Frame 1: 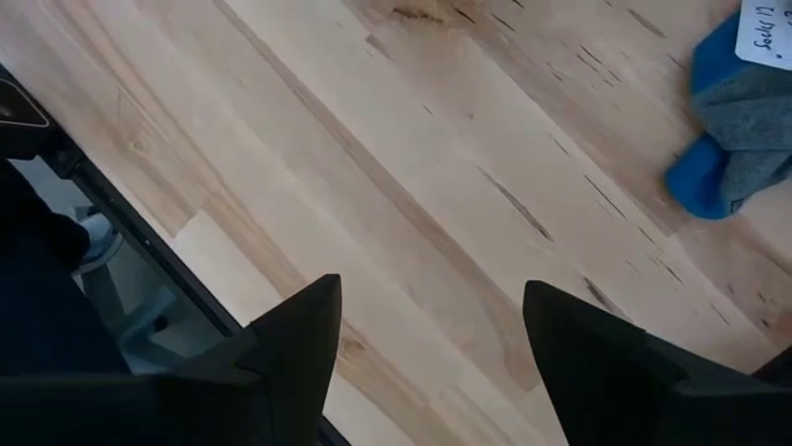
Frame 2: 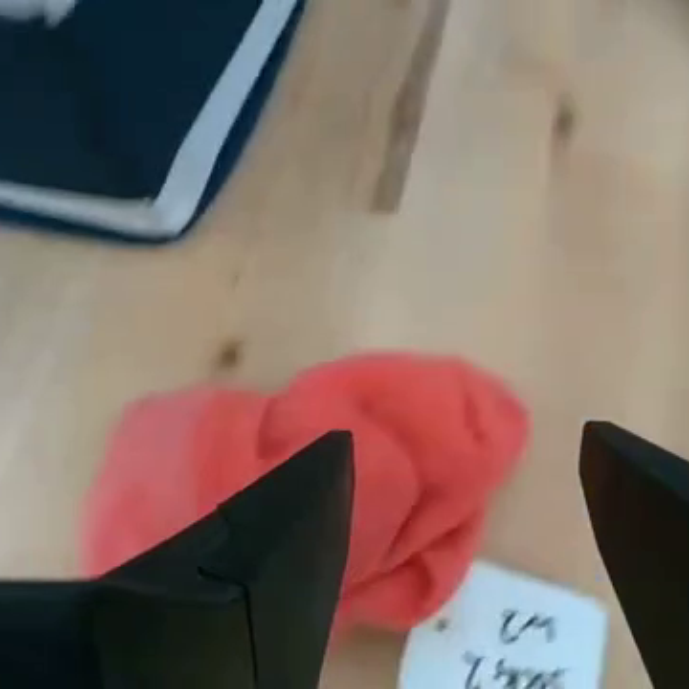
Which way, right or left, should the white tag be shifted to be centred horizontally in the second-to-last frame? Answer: left
